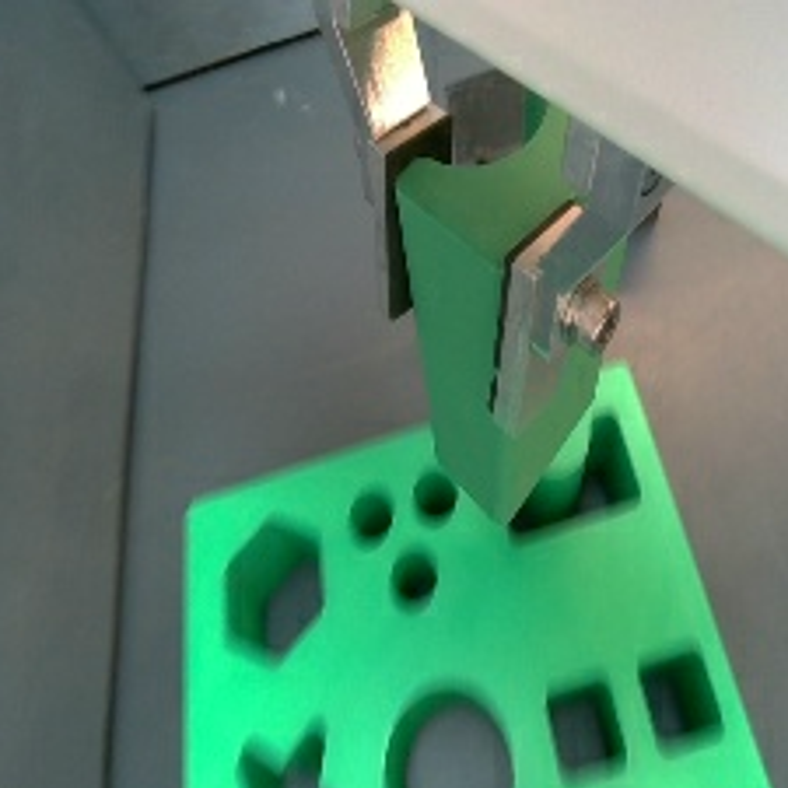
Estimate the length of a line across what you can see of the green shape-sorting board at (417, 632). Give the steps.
Real span ≈ 23.3 cm
Opposite edges: (187, 632), (716, 632)
Span in pixels = 716 − 187 = 529 px
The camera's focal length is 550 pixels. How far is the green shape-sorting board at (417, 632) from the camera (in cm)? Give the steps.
Distance from the camera = focal length × real span ÷ span in pixels = 550 × 23.3 ÷ 529 = 24.2 cm
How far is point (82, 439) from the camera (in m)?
0.331
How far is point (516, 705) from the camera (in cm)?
22.6
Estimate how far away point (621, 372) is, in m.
0.271
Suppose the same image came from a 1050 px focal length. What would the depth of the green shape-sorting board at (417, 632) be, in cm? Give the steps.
Distance from the camera = focal length × real span ÷ span in pixels = 1050 × 23.3 ÷ 529 = 46.2 cm
